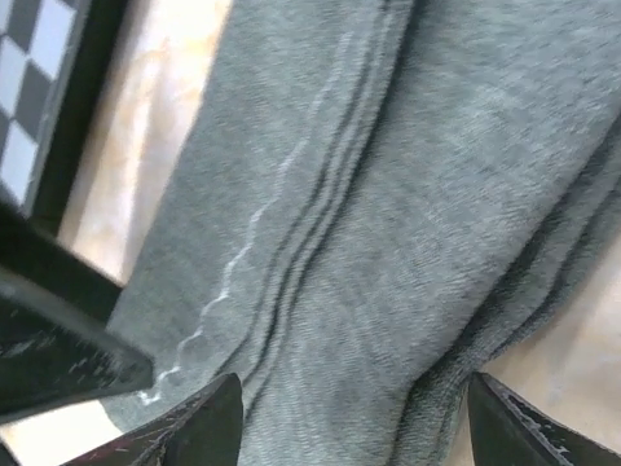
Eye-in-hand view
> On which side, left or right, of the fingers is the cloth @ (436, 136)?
right
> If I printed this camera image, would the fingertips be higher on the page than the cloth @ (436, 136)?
no
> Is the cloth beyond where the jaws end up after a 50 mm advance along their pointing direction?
yes
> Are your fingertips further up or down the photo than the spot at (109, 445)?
up
